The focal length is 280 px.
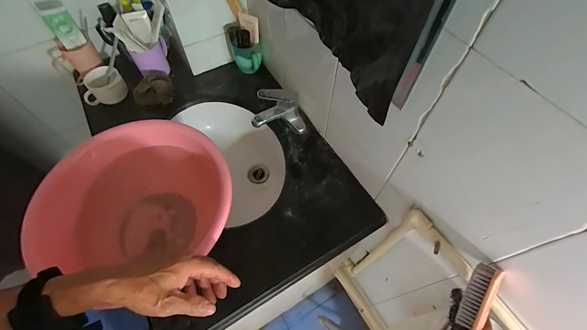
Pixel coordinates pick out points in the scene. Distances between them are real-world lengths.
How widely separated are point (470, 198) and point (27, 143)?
4.336 ft

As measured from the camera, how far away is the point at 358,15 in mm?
382

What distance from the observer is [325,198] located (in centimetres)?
64.3

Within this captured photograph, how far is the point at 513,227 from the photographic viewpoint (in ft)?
1.148

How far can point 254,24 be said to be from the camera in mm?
744

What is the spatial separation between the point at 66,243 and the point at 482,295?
751 mm

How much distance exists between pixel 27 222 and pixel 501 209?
782 mm

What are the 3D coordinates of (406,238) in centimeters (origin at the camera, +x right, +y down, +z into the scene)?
(22.9, 15.0, 56.9)

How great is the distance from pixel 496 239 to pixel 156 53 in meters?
0.884

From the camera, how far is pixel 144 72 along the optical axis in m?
0.823

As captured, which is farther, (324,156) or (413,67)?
(324,156)

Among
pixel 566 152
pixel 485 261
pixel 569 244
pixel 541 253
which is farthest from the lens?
pixel 485 261

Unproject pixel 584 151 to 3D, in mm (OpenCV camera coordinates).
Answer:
(259, -12, 251)

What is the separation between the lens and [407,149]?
460 mm

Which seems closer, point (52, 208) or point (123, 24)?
point (52, 208)

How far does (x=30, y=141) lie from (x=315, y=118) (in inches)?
39.78

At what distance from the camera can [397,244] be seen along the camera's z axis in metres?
0.608

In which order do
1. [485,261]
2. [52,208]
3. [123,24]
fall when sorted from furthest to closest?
[123,24] → [52,208] → [485,261]

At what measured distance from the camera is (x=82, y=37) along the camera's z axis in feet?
2.444

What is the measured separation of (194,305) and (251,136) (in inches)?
24.15

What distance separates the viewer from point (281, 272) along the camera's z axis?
1.903ft

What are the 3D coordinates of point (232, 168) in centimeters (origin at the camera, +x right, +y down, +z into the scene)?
(-19.3, 1.2, 89.2)

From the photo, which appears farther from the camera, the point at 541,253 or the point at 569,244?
the point at 541,253
